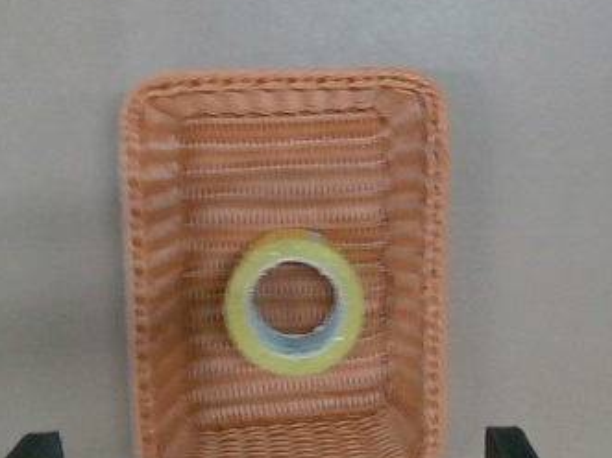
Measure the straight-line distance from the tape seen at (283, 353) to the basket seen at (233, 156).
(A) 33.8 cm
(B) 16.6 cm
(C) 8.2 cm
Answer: B
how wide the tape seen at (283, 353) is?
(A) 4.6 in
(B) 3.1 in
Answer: A
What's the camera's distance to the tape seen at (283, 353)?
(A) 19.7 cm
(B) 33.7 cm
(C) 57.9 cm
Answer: C
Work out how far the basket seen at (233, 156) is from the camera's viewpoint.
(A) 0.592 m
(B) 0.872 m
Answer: A
